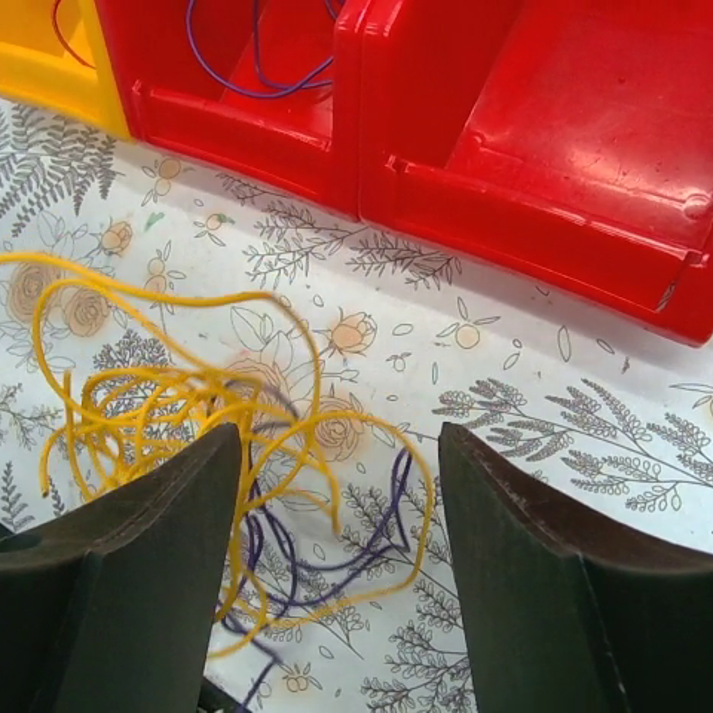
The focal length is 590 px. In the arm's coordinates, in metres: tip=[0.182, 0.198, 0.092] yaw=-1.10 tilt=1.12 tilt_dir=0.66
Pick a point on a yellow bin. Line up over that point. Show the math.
Yellow bin: at (18, 58)
Spot straight below the gripper: (417, 455)
Error right in the picture ≈ -0.175 m
Error up in the picture ≈ 0.187 m
Picture right, in the arm's axes = (cos(yaw), sin(yaw)) = (cos(-1.10), sin(-1.10)) = (0.454, -0.891)
Picture up, in the arm's axes = (-sin(yaw), cos(yaw)) = (0.891, 0.454)
Move = error right × picture right + error up × picture up = -0.175 × (0.454, -0.891) + 0.187 × (0.891, 0.454) = (0.087, 0.241) m
New position = tip + move = (0.182, 0.198) + (0.087, 0.241) = (0.269, 0.439) m
Distance to move = √(0.087² + 0.241²) = 0.256 m
Lined up before moving (within 0.02 m)? 0.256 ≥ 0.02, so no
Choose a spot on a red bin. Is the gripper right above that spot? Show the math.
Red bin: at (615, 149)
Spot straight below the gripper: (417, 455)
Error right in the picture ≈ 0.079 m
Error up in the picture ≈ 0.109 m
Picture right, in the arm's axes = (cos(yaw), sin(yaw)) = (cos(-1.10), sin(-1.10)) = (0.454, -0.891)
Picture up, in the arm's axes = (-sin(yaw), cos(yaw)) = (0.891, 0.454)
Move = error right × picture right + error up × picture up = 0.079 × (0.454, -0.891) + 0.109 × (0.891, 0.454) = (0.133, -0.021) m
New position = tip + move = (0.182, 0.198) + (0.133, -0.021) = (0.315, 0.177) m
Distance to move = √(0.133² + (-0.021)²) = 0.135 m
Lined up (within 0.02 m)? 0.135 ≥ 0.02, so no
